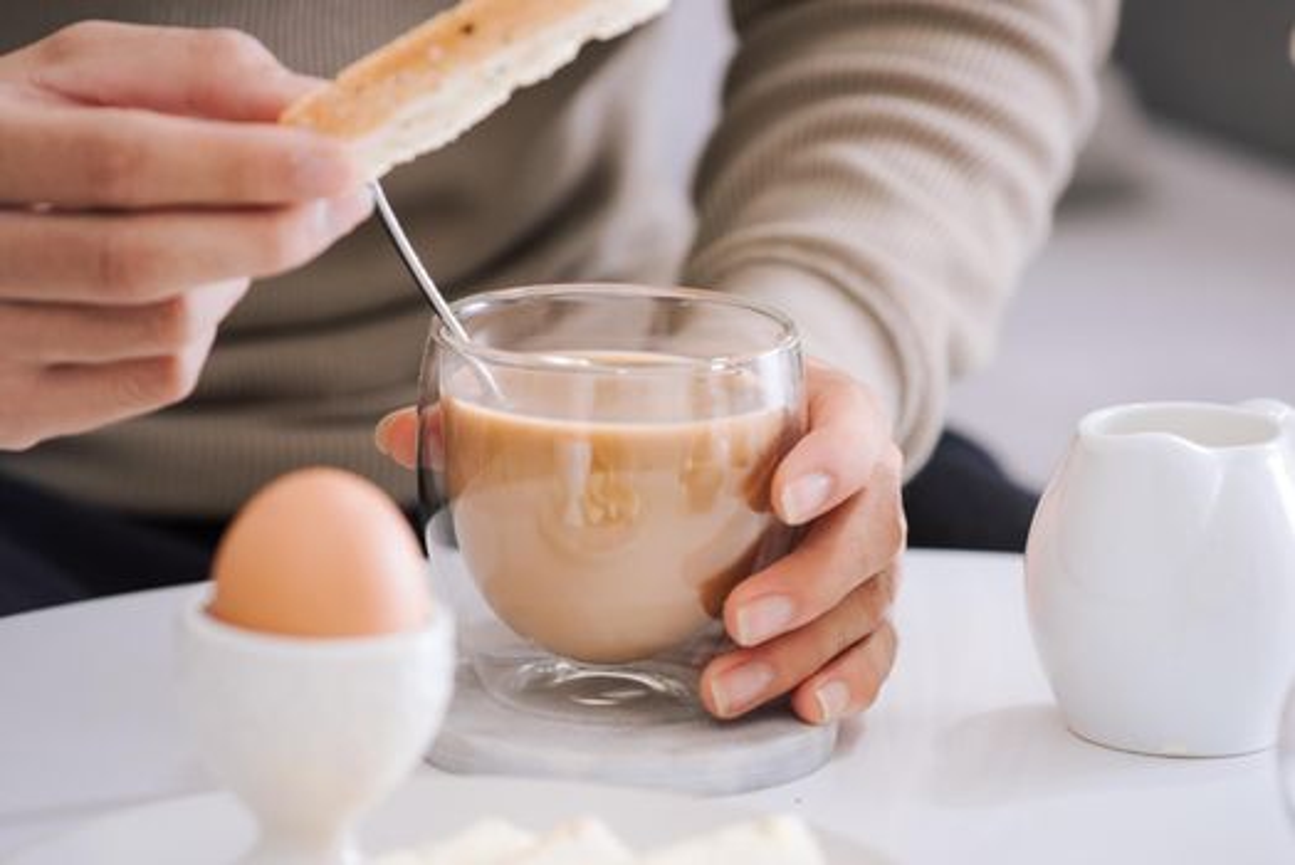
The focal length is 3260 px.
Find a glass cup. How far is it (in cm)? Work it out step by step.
Location: (604, 488)
Edges: (559, 715), (638, 290)
Apparent size = sqrt((638 - 559)**2 + (715 - 290)**2) = 432 px
Real size ~ 10.8 cm
Depth = focal length * real size / apparent size = 3260 * 10.8 / 432 = 81.5 cm
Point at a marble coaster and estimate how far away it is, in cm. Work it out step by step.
Location: (628, 745)
Edges: (441, 735), (831, 755)
Apparent size = sqrt((831 - 441)**2 + (755 - 735)**2) = 391 px
Real size ~ 9.6 cm
Depth = focal length * real size / apparent size = 3260 * 9.6 / 391 = 80.0 cm
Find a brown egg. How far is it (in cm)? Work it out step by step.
Location: (322, 562)
Edges: (216, 557), (426, 567)
Apparent size = sqrt((426 - 216)**2 + (567 - 557)**2) = 210 px
Real size ~ 4.1 cm
Depth = focal length * real size / apparent size = 3260 * 4.1 / 210 = 63.6 cm
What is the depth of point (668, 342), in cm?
86.6
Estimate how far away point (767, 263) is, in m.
1.095
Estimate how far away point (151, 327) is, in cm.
81.0
